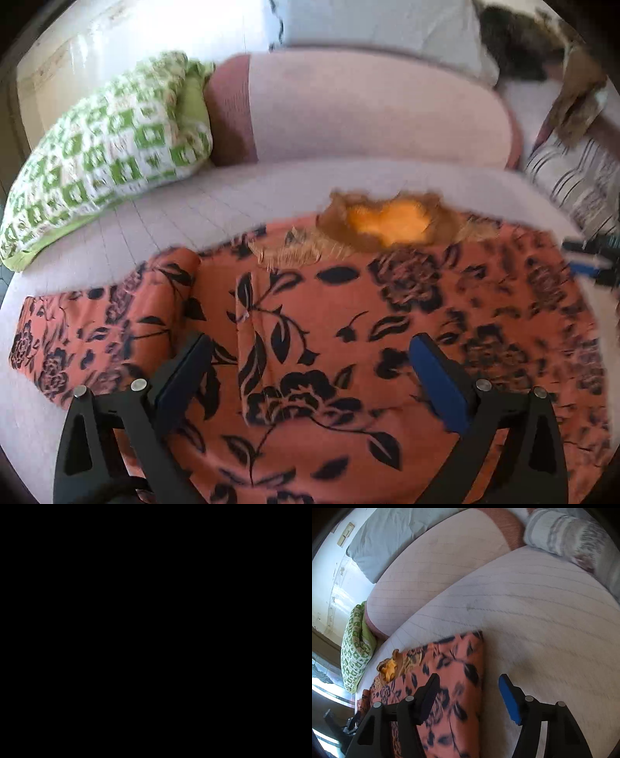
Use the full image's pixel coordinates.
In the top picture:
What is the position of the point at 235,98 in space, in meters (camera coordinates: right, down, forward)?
(-0.111, -0.252, 0.281)

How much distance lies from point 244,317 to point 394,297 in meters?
0.091

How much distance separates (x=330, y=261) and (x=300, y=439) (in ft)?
0.360

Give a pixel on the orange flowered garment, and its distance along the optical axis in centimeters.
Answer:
[348,330], 12.6 centimeters

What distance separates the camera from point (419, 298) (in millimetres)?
137

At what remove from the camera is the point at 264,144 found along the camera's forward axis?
329 millimetres

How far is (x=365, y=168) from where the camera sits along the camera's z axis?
0.864 feet

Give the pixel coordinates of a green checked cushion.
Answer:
(104, 155)

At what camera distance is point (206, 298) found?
0.140 meters

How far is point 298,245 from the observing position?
170 millimetres

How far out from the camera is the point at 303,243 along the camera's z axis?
17.1 cm

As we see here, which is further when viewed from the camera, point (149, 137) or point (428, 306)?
point (149, 137)

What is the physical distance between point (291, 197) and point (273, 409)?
0.176 m

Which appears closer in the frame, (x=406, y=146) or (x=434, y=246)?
(x=434, y=246)

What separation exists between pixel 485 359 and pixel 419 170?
0.247 meters

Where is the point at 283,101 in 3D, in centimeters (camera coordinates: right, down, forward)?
(-3.8, -24.9, 29.8)

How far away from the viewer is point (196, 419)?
0.294 feet

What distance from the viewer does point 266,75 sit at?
26.8 centimetres

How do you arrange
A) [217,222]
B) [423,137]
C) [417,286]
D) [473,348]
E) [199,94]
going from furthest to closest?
[423,137], [199,94], [217,222], [417,286], [473,348]
